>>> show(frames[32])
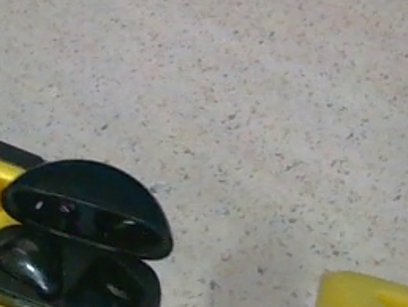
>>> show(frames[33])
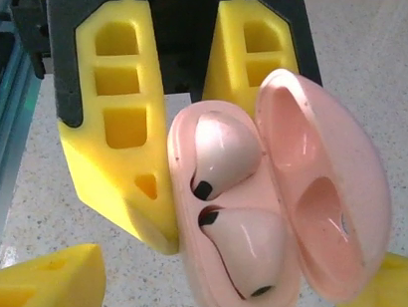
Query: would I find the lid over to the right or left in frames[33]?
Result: Right
